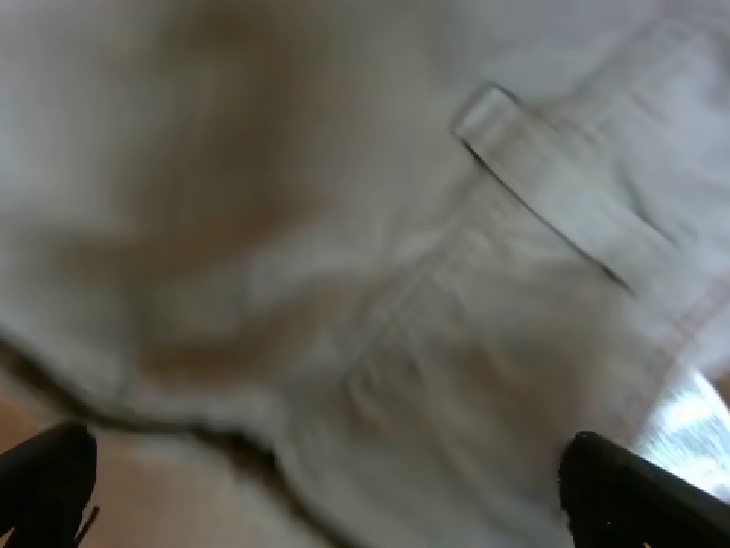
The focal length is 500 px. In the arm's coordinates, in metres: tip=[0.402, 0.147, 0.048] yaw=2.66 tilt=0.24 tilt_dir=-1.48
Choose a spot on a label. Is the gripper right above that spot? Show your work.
Label: pixel (703, 434)
Where the gripper would land: (354, 334)
Error right in the image ≈ 0.102 m
Error up in the image ≈ -0.022 m
Image right, in the arm's axes = (cos(yaw), sin(yaw)) = (cos(2.66), sin(2.66)) = (-0.886, 0.463)
Image up, in the arm's axes = (-sin(yaw), cos(yaw)) = (-0.463, -0.886)
Move = error right × image right + error up × image up = 0.102 × (-0.886, 0.463) + (-0.022) × (-0.463, -0.886) = (-0.080, 0.067) m
New position = tip + move = (0.402, 0.147) + (-0.080, 0.067) = (0.322, 0.214) m
Distance to move = √((-0.080)² + 0.067²) = 0.104 m
Lined up (within 0.02 m)? 0.104 ≥ 0.02, so no
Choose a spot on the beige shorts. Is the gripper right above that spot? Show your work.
Beige shorts: pixel (345, 261)
Where the gripper would land: (354, 334)
Error right in the image ≈ -0.003 m
Error up in the image ≈ 0.023 m
Image right, in the arm's axes = (cos(yaw), sin(yaw)) = (cos(2.66), sin(2.66)) = (-0.886, 0.463)
Image up, in the arm's axes = (-sin(yaw), cos(yaw)) = (-0.463, -0.886)
Move = error right × image right + error up × image up = -0.003 × (-0.886, 0.463) + 0.023 × (-0.463, -0.886) = (-0.008, -0.022) m
New position = tip + move = (0.402, 0.147) + (-0.008, -0.022) = (0.394, 0.125) m
Distance to move = √((-0.008)² + (-0.022)²) = 0.023 m
Lined up (within 0.02 m)? 0.023 ≥ 0.02, so no
